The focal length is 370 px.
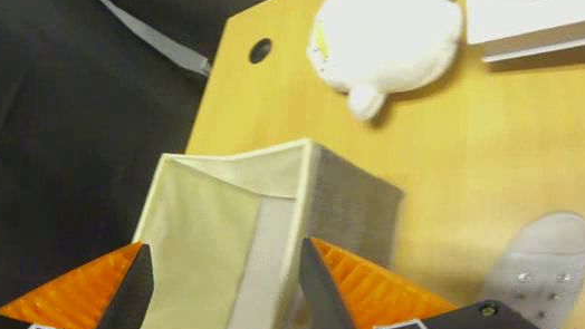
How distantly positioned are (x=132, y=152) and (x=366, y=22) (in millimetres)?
832

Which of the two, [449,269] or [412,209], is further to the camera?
[412,209]

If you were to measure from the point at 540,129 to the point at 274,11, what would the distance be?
0.578m

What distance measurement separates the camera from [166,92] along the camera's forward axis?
3.333 feet

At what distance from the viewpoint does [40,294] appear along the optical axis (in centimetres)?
9.2

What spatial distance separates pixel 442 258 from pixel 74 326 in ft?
1.016

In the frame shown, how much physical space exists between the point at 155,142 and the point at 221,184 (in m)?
0.683

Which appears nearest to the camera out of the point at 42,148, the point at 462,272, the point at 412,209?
the point at 462,272

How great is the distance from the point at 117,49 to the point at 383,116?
826mm

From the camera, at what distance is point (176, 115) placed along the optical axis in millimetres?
1048

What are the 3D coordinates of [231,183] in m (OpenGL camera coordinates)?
(-0.069, -0.026, -0.417)

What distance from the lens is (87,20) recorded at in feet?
2.752

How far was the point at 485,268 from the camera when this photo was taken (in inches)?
11.13

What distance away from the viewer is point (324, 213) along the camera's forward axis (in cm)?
23.6

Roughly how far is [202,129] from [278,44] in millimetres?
230

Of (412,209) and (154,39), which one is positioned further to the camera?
(154,39)

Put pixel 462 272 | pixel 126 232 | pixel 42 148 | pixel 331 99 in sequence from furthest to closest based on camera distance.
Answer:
pixel 126 232, pixel 42 148, pixel 331 99, pixel 462 272

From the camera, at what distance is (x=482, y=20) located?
28.7cm

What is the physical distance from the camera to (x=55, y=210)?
2.695ft

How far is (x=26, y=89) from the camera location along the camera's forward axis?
0.751 meters

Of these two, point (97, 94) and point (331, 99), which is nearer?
point (331, 99)

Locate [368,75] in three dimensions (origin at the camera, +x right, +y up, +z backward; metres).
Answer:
(0.082, 0.103, -0.368)

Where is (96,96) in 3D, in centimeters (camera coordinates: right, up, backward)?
(-53.3, 20.1, -88.2)
